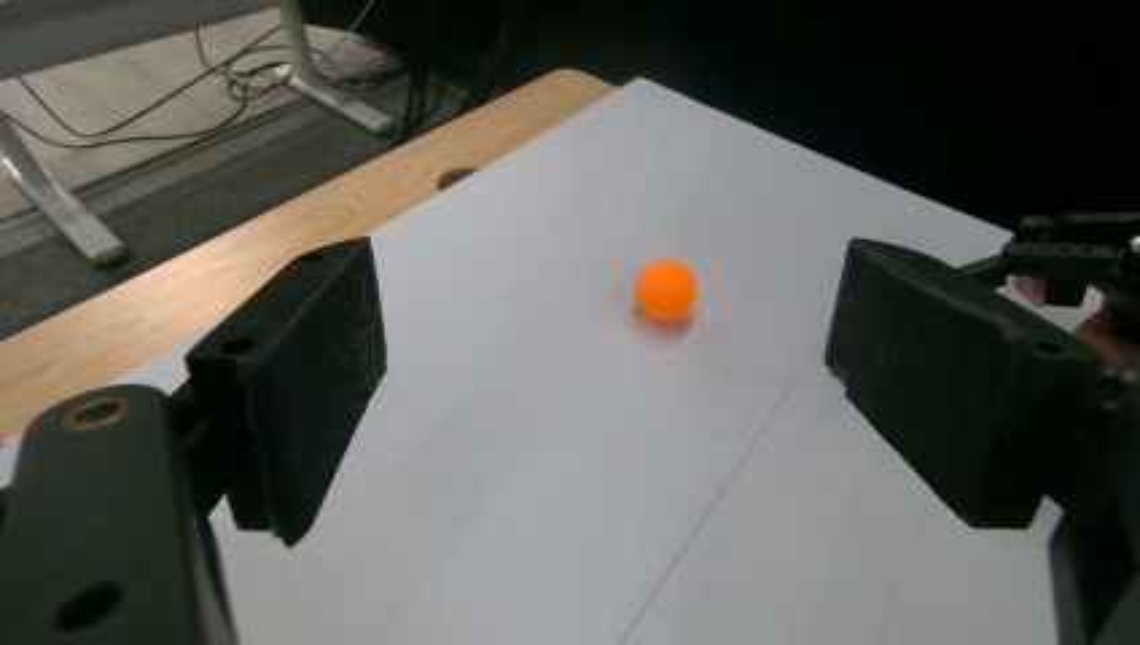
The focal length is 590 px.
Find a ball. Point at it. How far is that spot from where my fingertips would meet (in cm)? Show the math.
Where the fingertips would meet: pixel (595, 297), depth ≈ 10.8 cm
Ball: pixel (665, 288), depth ≈ 36.7 cm
Ahead = object depth - fingertip depth = 36.7 - 10.8 = 25.9 cm
Right of the fingertips ≈ 5.5 cm
Down from the fingertips ≈ -1.7 cm
Distance = √(ahead² + right² + down²) = √(25.9² + 5.5² + (-1.7)²) = 26.5 cm
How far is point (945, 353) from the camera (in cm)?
7.9
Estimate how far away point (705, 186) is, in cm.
50.8
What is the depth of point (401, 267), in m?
0.407
